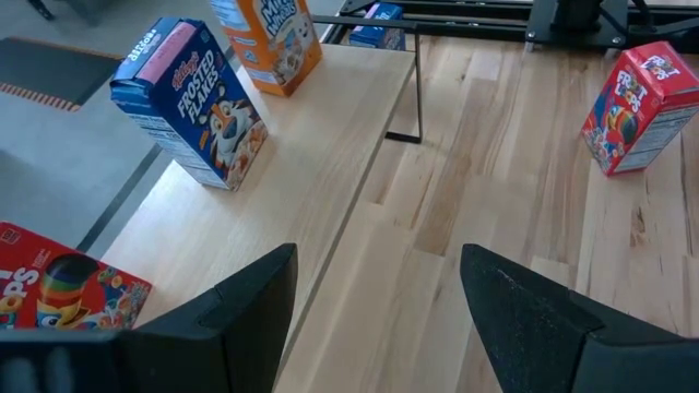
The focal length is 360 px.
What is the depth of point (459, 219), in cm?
42.1
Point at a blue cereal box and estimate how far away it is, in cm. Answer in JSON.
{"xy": [178, 92], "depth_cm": 23.7}
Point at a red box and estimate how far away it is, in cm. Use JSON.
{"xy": [647, 105], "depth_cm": 32.9}
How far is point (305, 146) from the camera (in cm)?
32.9
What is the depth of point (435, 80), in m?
0.544
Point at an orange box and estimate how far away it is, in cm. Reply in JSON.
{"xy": [268, 25], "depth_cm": 31.0}
